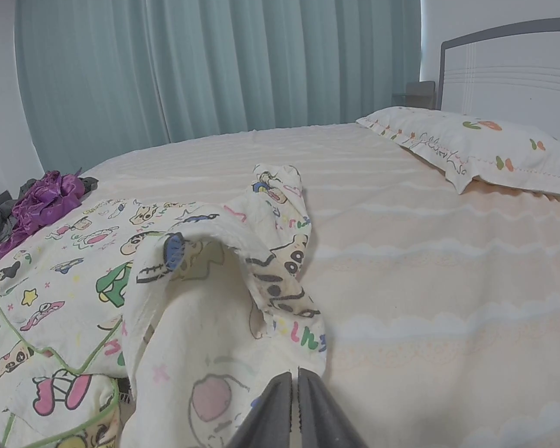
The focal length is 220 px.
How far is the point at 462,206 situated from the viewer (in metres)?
0.23

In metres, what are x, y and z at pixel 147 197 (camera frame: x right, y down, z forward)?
(-0.239, -0.053, 0.374)

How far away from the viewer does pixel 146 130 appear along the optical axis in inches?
56.61

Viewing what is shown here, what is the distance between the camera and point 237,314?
0.10 meters

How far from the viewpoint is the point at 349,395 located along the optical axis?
0.08 meters

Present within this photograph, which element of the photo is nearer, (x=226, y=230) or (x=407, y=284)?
(x=226, y=230)

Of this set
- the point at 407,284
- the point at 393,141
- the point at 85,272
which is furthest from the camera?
the point at 393,141

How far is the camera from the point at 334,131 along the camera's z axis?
78.8 centimetres

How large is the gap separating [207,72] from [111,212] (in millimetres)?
1317

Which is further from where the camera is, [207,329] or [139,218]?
[139,218]

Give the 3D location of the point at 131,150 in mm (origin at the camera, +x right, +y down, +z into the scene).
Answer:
(-1126, -593, 1522)

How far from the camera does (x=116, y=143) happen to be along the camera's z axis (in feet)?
4.95

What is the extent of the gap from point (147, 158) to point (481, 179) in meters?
1.03

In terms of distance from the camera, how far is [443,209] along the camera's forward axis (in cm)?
23.0

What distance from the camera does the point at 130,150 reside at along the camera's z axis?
152.3cm

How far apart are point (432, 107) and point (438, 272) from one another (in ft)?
4.07

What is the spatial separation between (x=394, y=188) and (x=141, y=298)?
31.1 cm

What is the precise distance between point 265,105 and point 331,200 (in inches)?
50.05

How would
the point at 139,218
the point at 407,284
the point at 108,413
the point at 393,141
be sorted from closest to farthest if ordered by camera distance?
the point at 108,413, the point at 407,284, the point at 139,218, the point at 393,141

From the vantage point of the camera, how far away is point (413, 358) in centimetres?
9.0

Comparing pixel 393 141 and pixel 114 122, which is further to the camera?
pixel 114 122

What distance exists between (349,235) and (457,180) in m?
0.23

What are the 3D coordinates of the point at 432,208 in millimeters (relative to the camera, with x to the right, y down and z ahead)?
(181, -24, 235)
